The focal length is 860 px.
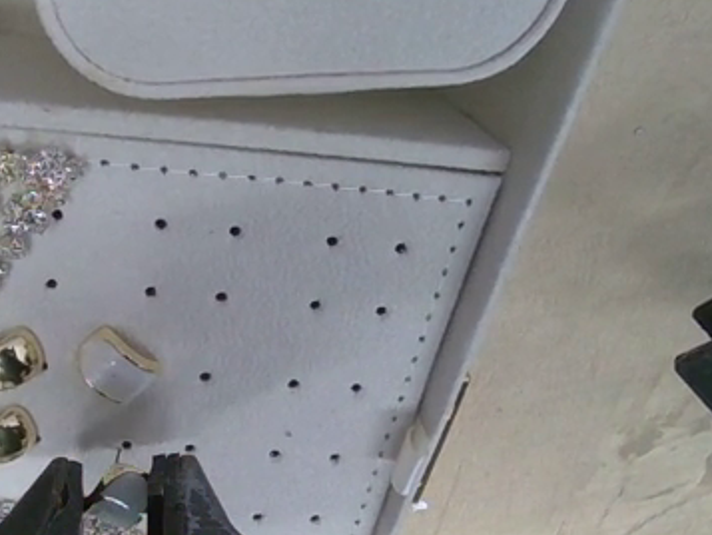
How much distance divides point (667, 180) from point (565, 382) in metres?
0.07

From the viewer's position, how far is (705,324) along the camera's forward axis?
0.782 ft

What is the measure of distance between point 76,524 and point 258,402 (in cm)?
5.2

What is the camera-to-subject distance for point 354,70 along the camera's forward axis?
120mm

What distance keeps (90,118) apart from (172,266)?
29 millimetres

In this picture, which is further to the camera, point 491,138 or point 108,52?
point 491,138

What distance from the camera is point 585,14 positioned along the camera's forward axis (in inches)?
5.12

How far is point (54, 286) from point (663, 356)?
0.739 feet

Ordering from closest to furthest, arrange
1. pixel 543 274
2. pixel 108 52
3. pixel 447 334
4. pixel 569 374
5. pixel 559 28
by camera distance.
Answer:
pixel 108 52 → pixel 559 28 → pixel 447 334 → pixel 543 274 → pixel 569 374

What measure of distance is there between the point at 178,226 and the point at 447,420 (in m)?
0.06

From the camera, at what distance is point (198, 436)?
154 mm

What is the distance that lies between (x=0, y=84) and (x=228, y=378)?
0.06 meters

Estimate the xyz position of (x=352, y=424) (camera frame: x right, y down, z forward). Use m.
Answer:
(-0.001, 0.029, 0.161)

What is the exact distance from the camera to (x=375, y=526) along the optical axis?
0.17 m

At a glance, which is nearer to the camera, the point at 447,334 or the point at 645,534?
the point at 447,334

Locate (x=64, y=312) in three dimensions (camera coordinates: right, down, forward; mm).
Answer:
(-47, 7, 134)

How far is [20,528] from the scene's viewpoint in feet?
0.32

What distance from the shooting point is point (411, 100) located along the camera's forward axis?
145 millimetres

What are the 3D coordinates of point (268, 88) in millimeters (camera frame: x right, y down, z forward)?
(-12, -24, 118)

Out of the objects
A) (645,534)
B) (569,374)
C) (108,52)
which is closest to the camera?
(108,52)

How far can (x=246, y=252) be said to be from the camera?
139mm

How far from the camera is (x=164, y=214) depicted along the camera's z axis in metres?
0.13

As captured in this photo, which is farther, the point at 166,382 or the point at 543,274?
the point at 543,274
